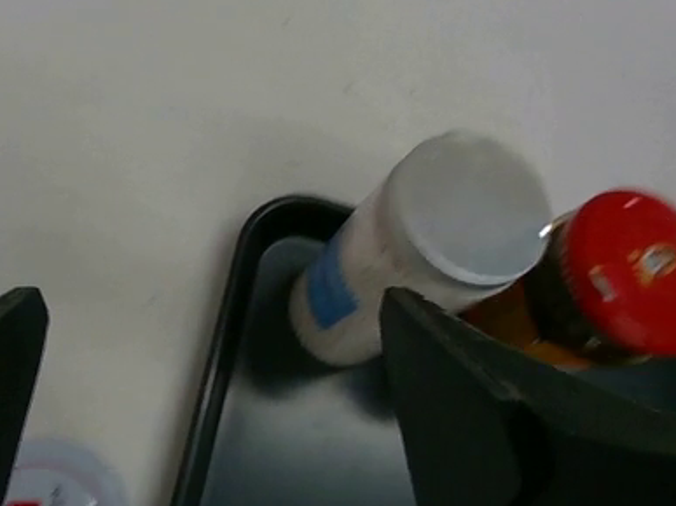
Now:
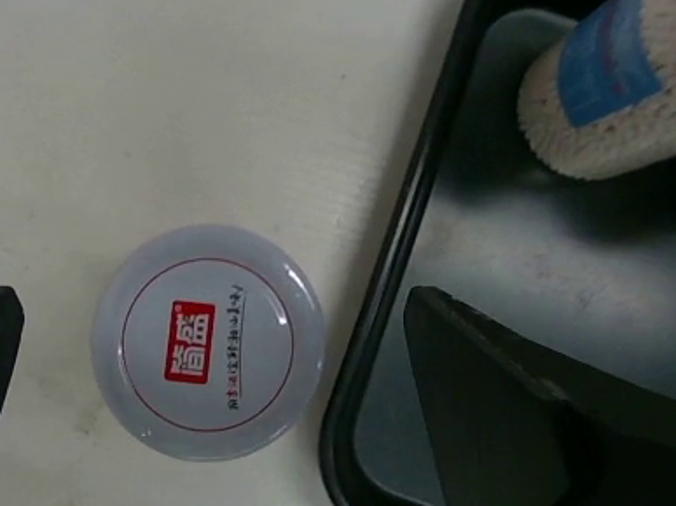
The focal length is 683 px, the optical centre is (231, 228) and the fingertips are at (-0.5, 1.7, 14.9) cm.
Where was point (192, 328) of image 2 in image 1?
out of view
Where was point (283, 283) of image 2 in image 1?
[94, 483]
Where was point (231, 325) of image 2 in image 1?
out of view
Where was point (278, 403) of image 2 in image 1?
out of view
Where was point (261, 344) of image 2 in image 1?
out of view
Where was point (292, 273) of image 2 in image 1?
[100, 471]
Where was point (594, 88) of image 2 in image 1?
[326, 303]
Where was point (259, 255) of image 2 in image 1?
[75, 461]
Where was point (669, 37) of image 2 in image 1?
[354, 274]
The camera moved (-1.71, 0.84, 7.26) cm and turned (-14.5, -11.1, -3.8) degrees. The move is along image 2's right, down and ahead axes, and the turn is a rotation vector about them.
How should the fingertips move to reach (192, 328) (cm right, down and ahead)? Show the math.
Same point in image 1: out of view, so can't triangulate
Depth: about 17.4 cm
Right of the camera = (x - centre x) * depth / focal length = (192 - 231) * 17.4 / 683 = -1.0 cm
Down from the camera = (y - centre y) * depth / focal length = (328 - 228) * 17.4 / 683 = 2.5 cm
Offset = (right, down, depth) - fingertips = (-1.0, 2.5, 17.4) - (-0.5, 1.7, 14.9) = (-0.5, 0.8, 2.5) cm
Between the fingers? no
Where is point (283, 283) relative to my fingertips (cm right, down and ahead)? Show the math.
Same point in image 1: (94, 483)
Lens distortion: small
Without the rotation = (94, 483) rotated by (14.5, 11.1, 3.8) degrees = (223, 291)
Parallax in x = 223 - 283 = -60 px
Pixels from centre = 223 - 231 = -8 px
Depth = (focal length * move right - pixels from centre * move ahead) / parallax = (683 * (-1.71) - (-8) * 7.26) / (-60) = (-1167.93 - (-58.08)) / (-60) = -1109.85 / (-60) = 18.5 cm
Right of the camera = (x - centre x) * depth / focal length = (283 - 231) * 18.5 / 683 = 1.4 cm
Down from the camera = (y - centre y) * depth / focal length = (283 - 228) * 18.5 / 683 = 1.5 cm
Offset = (right, down, depth) - fingertips = (1.4, 1.5, 18.5) - (-0.5, 1.7, 14.9) = (1.9, -0.2, 3.6) cm
Between the fingers? no
